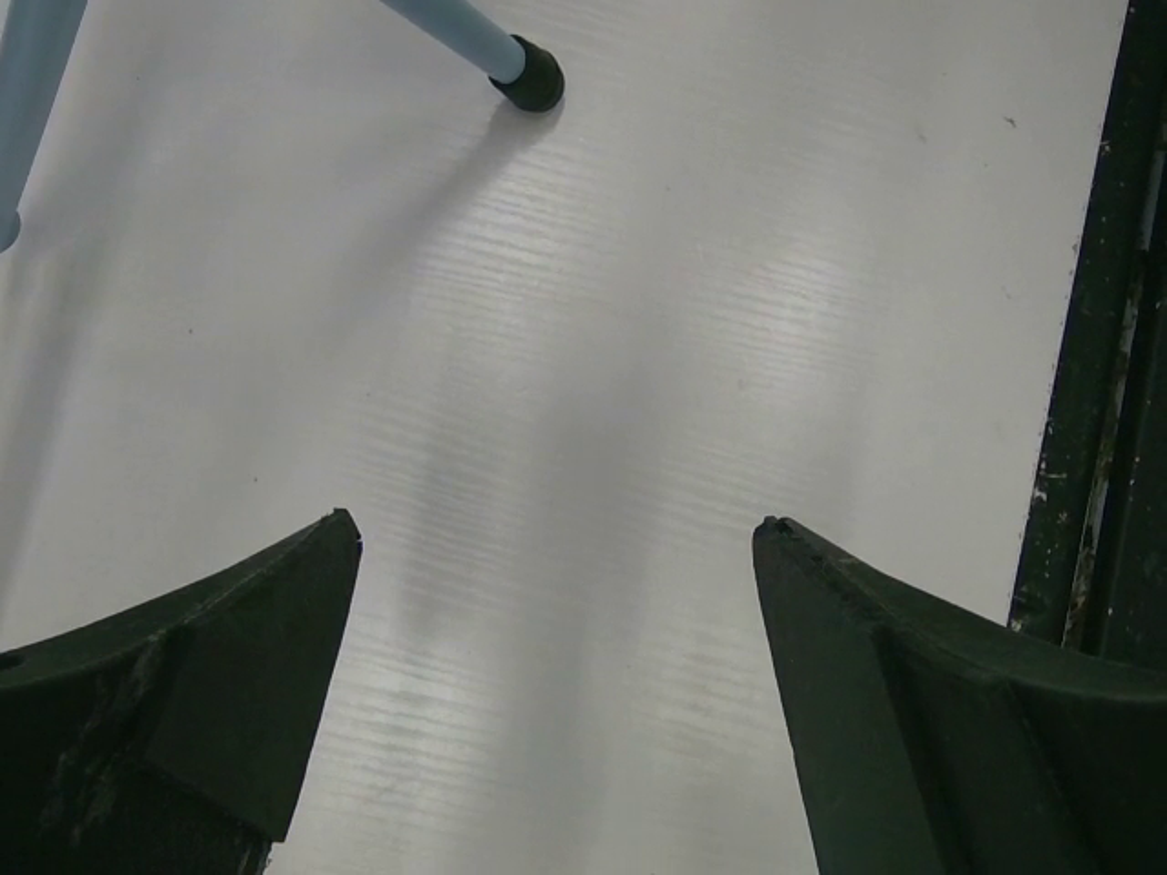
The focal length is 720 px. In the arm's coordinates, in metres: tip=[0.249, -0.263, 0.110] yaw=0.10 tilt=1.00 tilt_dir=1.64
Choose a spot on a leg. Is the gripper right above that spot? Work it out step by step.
Leg: pixel (50, 37)
Where the gripper would land: (555, 537)
Gap right in the picture ~ -0.103 m
Gap up in the picture ~ 0.100 m
Picture right, in the arm's axes = (cos(yaw), sin(yaw)) = (cos(0.10), sin(0.10)) = (0.995, 0.100)
Picture up, in the arm's axes = (-sin(yaw), cos(yaw)) = (-0.100, 0.995)
Move = gap right * picture right + gap up * picture up = -0.103 * (0.995, 0.100) + 0.100 * (-0.100, 0.995) = (-0.112, 0.089) m
New position = tip + move = (0.249, -0.263) + (-0.112, 0.089) = (0.137, -0.174) m
Length of the move = sqrt((-0.112)**2 + 0.089**2) = 0.143 m
Lined up (within 0.02 m)? 0.143 >= 0.02, so no
